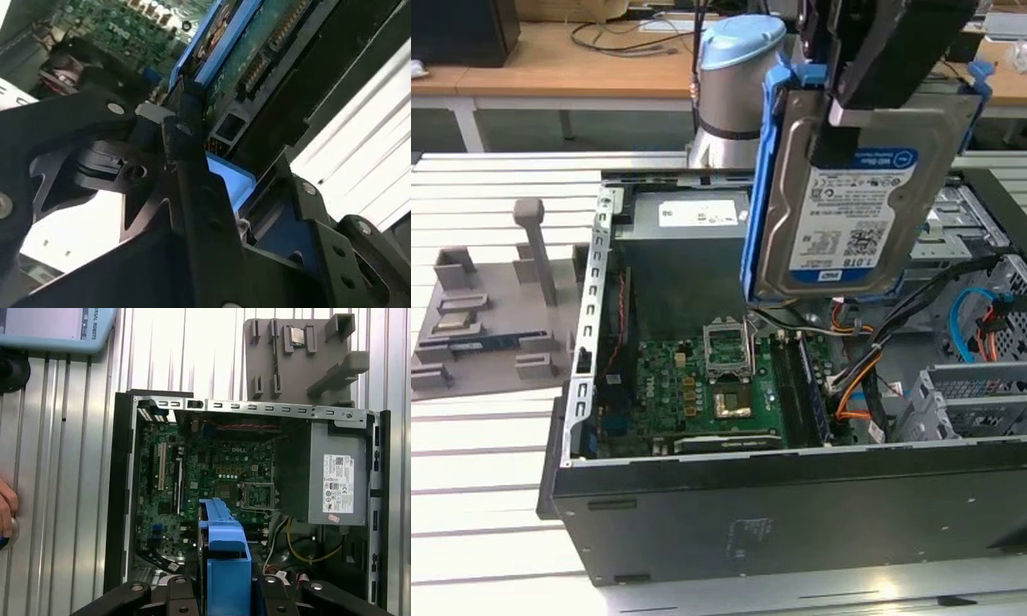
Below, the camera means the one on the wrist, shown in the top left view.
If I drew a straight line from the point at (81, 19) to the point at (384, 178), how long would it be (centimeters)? 44.4
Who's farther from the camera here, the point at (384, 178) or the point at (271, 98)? point at (384, 178)
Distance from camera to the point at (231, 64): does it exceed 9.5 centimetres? yes
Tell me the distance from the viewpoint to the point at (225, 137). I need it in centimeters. 13.5
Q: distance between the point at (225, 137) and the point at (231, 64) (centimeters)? 2.9
